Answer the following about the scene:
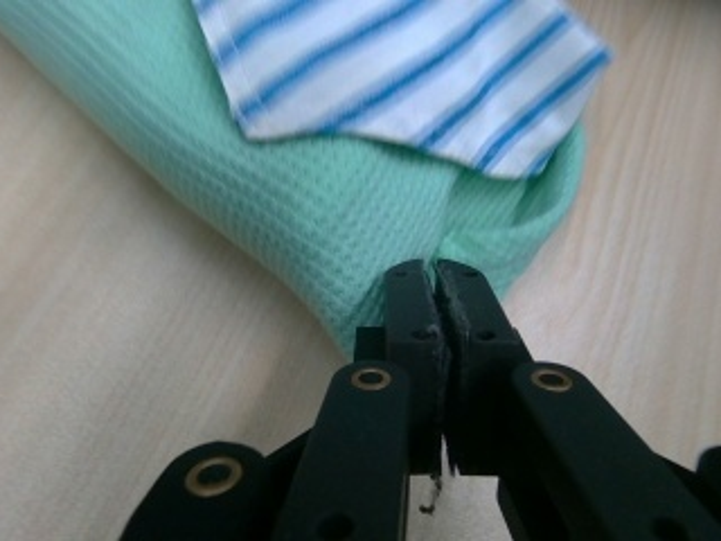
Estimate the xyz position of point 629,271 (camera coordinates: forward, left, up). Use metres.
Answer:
(0.139, -0.079, 0.000)

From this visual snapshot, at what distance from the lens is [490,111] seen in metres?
0.115

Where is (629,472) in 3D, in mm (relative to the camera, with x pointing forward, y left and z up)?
(51, -29, -22)

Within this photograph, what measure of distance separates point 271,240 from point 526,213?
0.066 meters

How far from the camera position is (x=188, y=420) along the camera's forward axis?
0.111m

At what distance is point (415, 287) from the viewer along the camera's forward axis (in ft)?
0.293

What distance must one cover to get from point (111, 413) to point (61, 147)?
0.070 m

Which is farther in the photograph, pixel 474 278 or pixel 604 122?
pixel 604 122

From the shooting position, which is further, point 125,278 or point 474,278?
point 125,278

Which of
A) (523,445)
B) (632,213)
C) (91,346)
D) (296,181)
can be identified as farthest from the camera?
(632,213)

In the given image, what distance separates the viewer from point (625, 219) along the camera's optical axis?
0.146m

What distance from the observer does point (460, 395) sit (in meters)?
0.076

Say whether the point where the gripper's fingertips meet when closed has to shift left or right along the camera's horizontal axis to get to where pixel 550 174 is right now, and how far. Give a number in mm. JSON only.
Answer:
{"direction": "right", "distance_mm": 34}

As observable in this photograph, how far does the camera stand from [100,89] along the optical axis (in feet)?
0.384

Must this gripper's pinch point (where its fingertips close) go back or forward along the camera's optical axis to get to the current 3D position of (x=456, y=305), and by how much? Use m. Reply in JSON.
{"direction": "back", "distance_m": 0.028}

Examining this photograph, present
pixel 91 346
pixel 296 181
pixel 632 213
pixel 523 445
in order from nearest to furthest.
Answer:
pixel 523 445, pixel 296 181, pixel 91 346, pixel 632 213

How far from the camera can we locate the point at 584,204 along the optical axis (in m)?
0.146

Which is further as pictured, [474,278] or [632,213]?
[632,213]

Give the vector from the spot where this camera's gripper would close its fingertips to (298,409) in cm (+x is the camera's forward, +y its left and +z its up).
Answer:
(0.2, 3.0, -2.5)

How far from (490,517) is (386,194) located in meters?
0.077

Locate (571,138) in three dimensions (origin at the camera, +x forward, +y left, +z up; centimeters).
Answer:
(13.1, -5.8, 3.6)

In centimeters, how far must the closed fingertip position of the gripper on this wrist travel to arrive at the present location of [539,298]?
3.9

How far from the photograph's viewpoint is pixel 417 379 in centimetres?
7.6

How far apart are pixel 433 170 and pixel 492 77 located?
0.033m

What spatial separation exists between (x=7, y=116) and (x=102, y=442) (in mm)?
88

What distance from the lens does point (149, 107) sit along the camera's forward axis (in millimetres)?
101
